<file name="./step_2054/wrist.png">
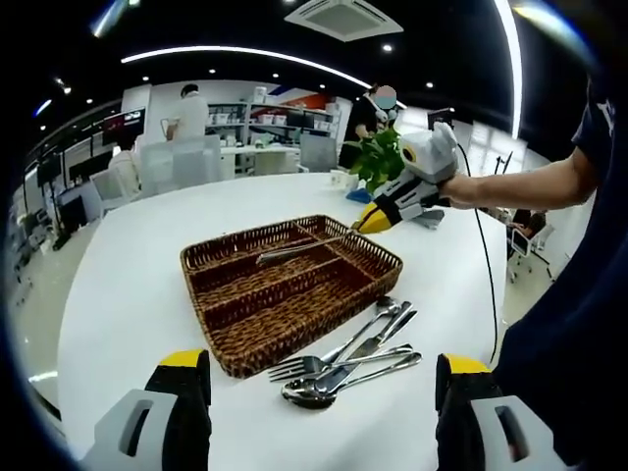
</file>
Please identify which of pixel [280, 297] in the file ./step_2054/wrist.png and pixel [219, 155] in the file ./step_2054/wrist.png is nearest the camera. Checking pixel [280, 297] in the file ./step_2054/wrist.png against pixel [219, 155] in the file ./step_2054/wrist.png, the one with less depth is pixel [280, 297] in the file ./step_2054/wrist.png.
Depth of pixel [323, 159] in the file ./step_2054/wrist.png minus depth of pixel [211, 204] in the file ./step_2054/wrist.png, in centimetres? The difference in camera distance, pixel [323, 159] in the file ./step_2054/wrist.png minus pixel [211, 204] in the file ./step_2054/wrist.png, is 154.6 cm.
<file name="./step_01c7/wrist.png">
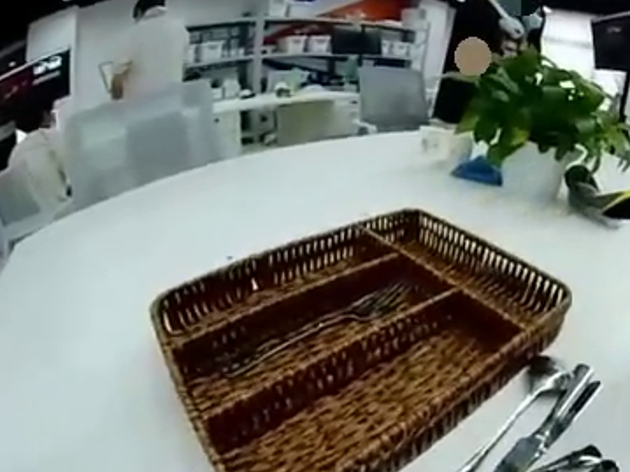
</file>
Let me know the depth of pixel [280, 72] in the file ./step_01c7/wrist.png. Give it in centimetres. By my estimate, pixel [280, 72] in the file ./step_01c7/wrist.png is 444.0 cm from the camera.
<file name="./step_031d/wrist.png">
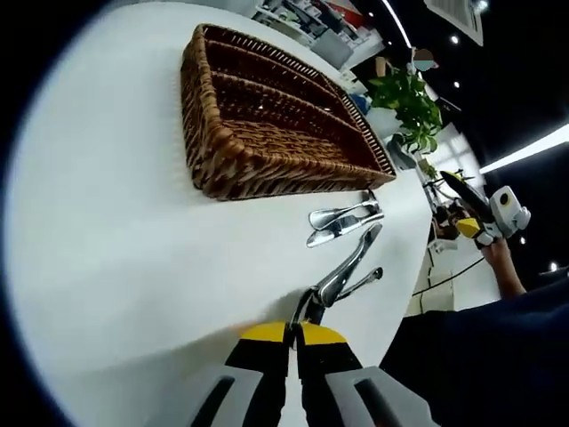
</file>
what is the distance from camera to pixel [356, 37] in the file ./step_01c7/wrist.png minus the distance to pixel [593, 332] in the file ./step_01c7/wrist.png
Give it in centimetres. The range offset of pixel [356, 37] in the file ./step_01c7/wrist.png beyond pixel [593, 332] in the file ./step_01c7/wrist.png is 423.4 cm.
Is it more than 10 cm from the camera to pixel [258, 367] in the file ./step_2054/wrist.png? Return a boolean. True
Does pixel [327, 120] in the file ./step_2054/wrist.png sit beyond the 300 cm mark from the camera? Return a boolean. True
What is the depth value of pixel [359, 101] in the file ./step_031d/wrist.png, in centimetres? From the lens, pixel [359, 101] in the file ./step_031d/wrist.png is about 60.9 cm away.
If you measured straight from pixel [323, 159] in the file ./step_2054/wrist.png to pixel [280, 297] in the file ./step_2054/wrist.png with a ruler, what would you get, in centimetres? Going straight from pixel [323, 159] in the file ./step_2054/wrist.png to pixel [280, 297] in the file ./step_2054/wrist.png covers 219.1 cm.
